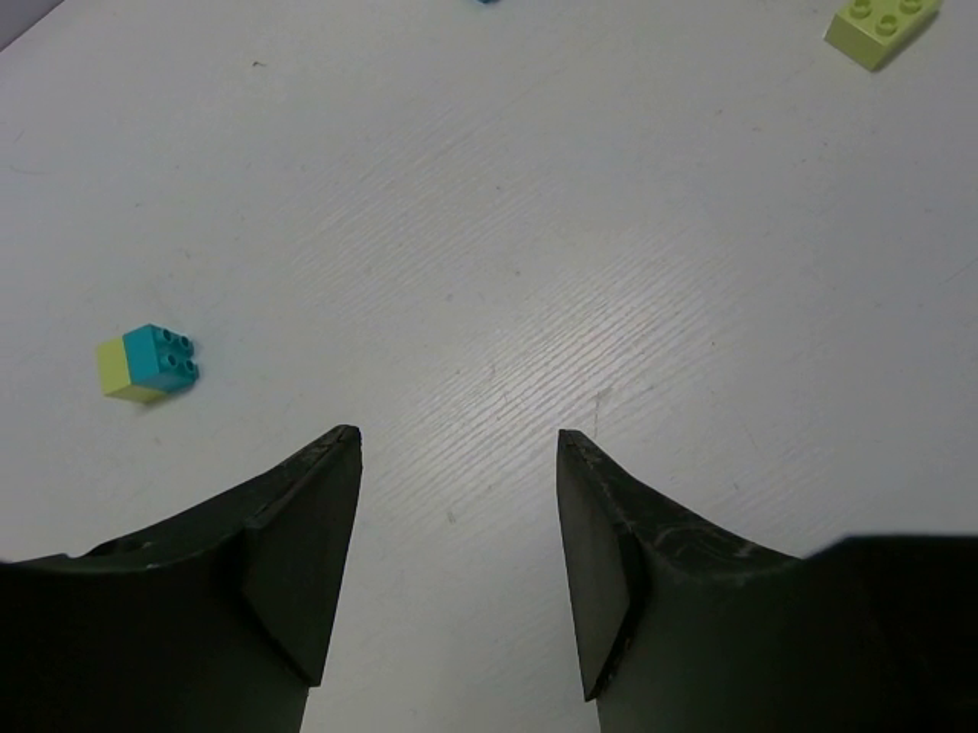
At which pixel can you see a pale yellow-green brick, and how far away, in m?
(882, 26), 0.297m
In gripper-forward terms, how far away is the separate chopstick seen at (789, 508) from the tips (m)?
I can't tell, because I don't see any separate chopstick.
